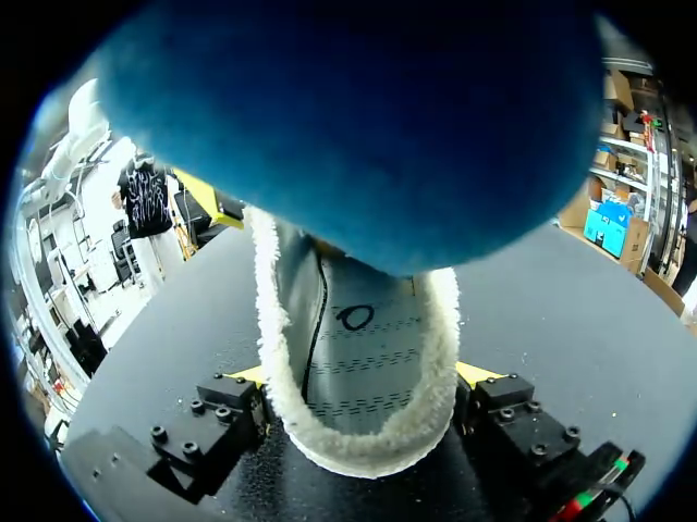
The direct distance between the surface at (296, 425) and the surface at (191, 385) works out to 10.8 cm.
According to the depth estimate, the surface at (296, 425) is 5.3 cm from the camera.
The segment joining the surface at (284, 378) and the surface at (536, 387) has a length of 12.3 cm.
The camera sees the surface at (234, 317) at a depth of 16.9 cm.
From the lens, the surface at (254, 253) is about 29.4 cm away.
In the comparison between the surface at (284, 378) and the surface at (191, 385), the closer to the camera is the surface at (284, 378).
